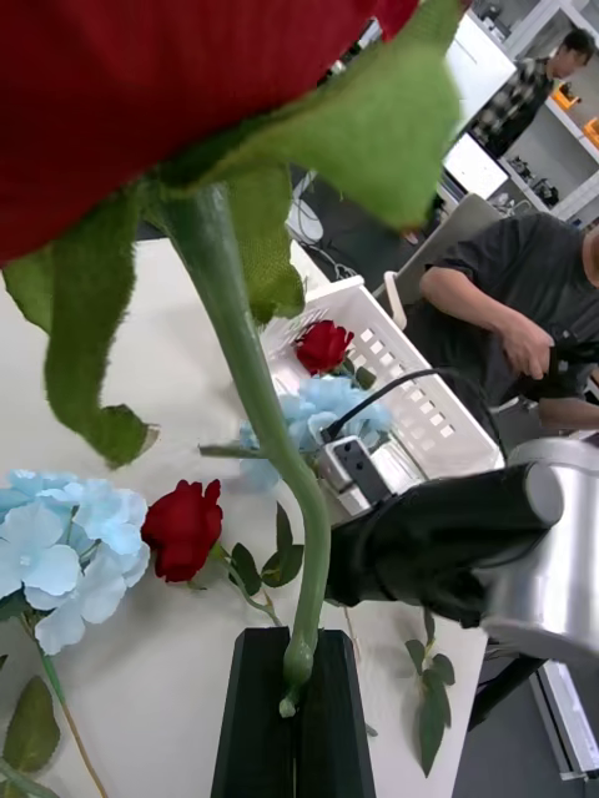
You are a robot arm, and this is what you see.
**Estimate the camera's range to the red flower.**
around 0.706 m

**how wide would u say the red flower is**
around 0.081 m

